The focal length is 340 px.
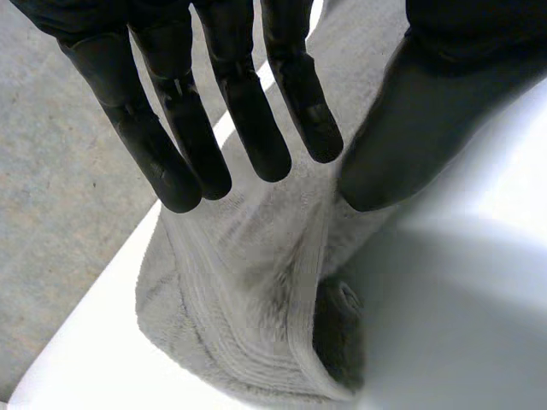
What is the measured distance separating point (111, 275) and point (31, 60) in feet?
1.160

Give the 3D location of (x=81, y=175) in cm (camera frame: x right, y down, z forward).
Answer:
(-32.3, -5.4, 55.8)

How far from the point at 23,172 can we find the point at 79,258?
16.2 cm

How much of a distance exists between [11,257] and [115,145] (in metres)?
0.239

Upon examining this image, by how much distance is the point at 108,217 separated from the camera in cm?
58.5

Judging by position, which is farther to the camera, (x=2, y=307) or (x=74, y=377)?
(x=2, y=307)

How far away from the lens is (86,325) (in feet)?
1.511

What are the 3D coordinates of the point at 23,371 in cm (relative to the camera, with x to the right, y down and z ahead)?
(-41.0, 26.7, 54.4)

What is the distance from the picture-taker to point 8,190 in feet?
1.678

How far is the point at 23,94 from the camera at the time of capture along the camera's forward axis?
0.508 m

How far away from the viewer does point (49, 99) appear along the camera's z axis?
525mm

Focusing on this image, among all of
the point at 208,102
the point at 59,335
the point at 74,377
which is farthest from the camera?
the point at 208,102

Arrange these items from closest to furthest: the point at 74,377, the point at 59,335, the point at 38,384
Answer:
the point at 74,377
the point at 38,384
the point at 59,335

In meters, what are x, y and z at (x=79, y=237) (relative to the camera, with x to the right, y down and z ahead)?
(-0.330, 0.050, 0.566)

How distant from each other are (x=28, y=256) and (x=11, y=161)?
0.152 meters

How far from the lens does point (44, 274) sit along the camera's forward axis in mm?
546

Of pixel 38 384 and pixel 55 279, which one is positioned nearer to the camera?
pixel 38 384

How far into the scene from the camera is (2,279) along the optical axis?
519 mm

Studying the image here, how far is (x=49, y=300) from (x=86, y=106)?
329 mm

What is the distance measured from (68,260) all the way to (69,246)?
2.3 centimetres

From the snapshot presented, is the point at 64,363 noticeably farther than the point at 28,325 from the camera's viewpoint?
No

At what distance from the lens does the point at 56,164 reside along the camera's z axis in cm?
53.9

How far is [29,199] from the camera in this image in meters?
0.525
